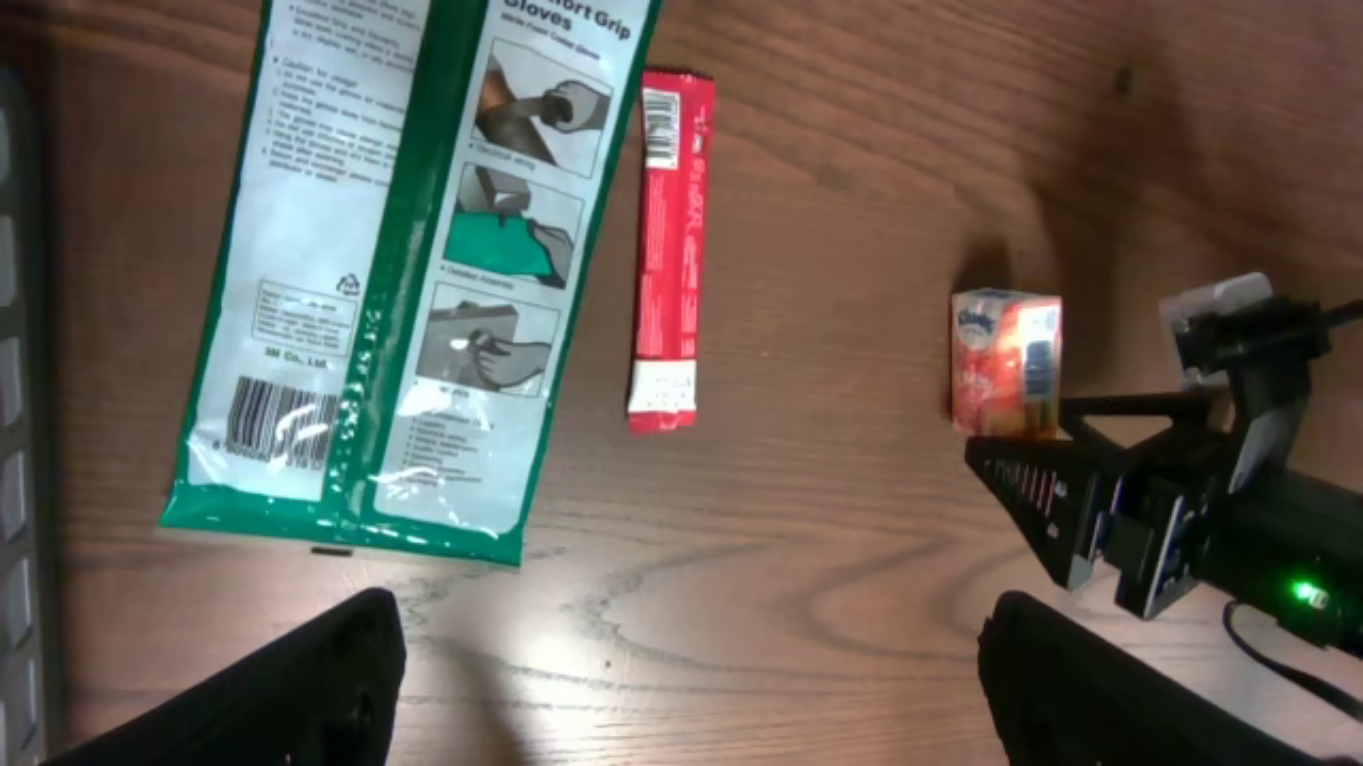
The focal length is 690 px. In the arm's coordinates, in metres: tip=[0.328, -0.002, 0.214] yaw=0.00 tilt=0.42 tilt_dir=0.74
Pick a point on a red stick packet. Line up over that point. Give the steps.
Red stick packet: pixel (678, 92)
Where the gripper would land: (528, 379)
Gap right in the image: about 0.066 m
Gap up in the image: about 0.120 m
Image right, in the arm's axes = (cos(yaw), sin(yaw)) = (cos(0.00), sin(0.00)) = (1.000, 0.000)
Image up, in the arm's axes = (-sin(yaw), cos(yaw)) = (0.000, 1.000)
Move = gap right * image right + gap up * image up = 0.066 * (1.000, 0.000) + 0.120 * (0.000, 1.000) = (0.066, 0.120) m
Target = tip + move = (0.328, -0.002) + (0.066, 0.120) = (0.394, 0.118) m
Distance to move = sqrt(0.066^2 + 0.120^2) = 0.137 m
Lined up to begin with (within 0.02 m)? 0.137 >= 0.02, so no
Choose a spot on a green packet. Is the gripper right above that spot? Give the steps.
Green packet: pixel (437, 107)
Where the gripper would land: (528, 379)
Gap right in the image: about -0.031 m
Gap up in the image: about 0.105 m
Image right, in the arm's axes = (cos(yaw), sin(yaw)) = (cos(0.00), sin(0.00)) = (1.000, 0.000)
Image up, in the arm's axes = (-sin(yaw), cos(yaw)) = (0.000, 1.000)
Move = gap right * image right + gap up * image up = -0.031 * (1.000, 0.000) + 0.105 * (0.000, 1.000) = (-0.031, 0.105) m
Target = tip + move = (0.328, -0.002) + (-0.031, 0.105) = (0.297, 0.103) m
Distance to move = sqrt((-0.031)^2 + 0.105^2) = 0.109 m
Lined up (within 0.02 m)? 0.109 >= 0.02, so no
